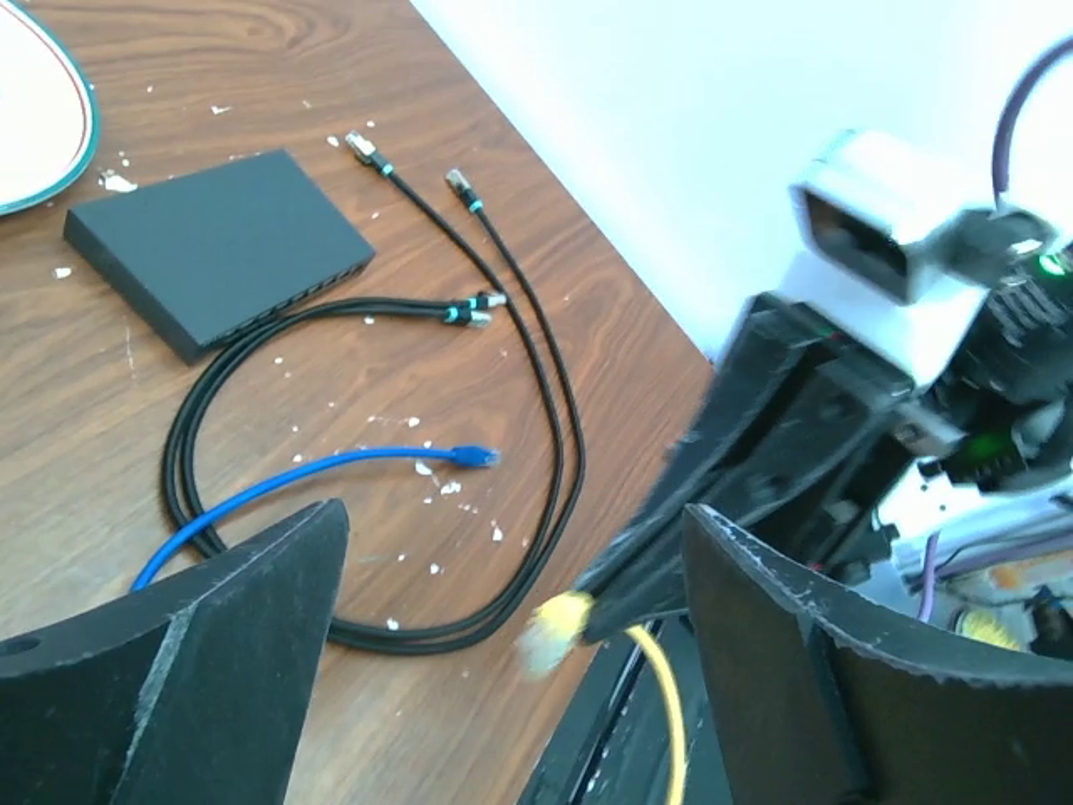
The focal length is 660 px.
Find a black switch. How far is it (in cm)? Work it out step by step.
Location: (218, 235)
Edges: (181, 176), (263, 321)
Span in pixels = √((263 − 181)² + (321 − 176)²) = 167 px
Physical span ≈ 10.6 cm
Distance = focal length × physical span / span in pixels = 660 × 10.6 / 167 = 41.9 cm
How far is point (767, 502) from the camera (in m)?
0.21
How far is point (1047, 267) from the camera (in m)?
0.23
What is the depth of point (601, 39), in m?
0.72
